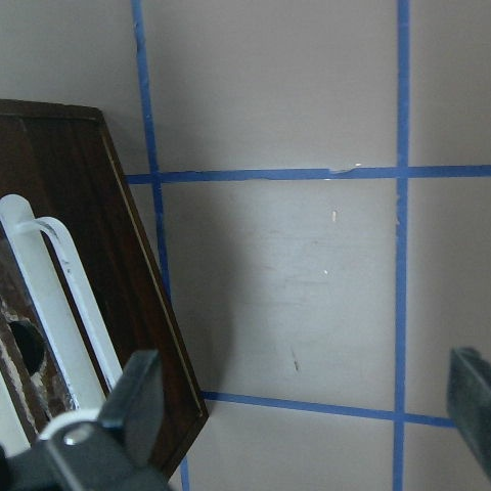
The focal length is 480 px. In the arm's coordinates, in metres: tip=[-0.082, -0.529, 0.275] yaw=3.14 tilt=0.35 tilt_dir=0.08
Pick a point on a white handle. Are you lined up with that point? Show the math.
White handle: at (23, 229)
Going straight down, the gripper lands at: (402, 215)
Gap right in the image: about -0.232 m
Gap up in the image: about 0.012 m, after correcting for the viewing angle (in raw pixels, the point is below the landing spot)
Image right, in the arm's axes = (cos(yaw), sin(yaw)) = (cos(3.14), sin(3.14)) = (-1.000, 0.002)
Image up, in the arm's axes = (-sin(yaw), cos(yaw)) = (-0.002, -1.000)
Move = gap right * image right + gap up * image up = -0.232 * (-1.000, 0.002) + 0.012 * (-0.002, -1.000) = (0.232, -0.012) m
Target = tip + move = (-0.082, -0.529) + (0.232, -0.012) = (0.150, -0.541) m
Length of the move = sqrt(0.232^2 + (-0.012)^2) = 0.232 m
Lined up (within 0.02 m)? 0.232 >= 0.02, so no
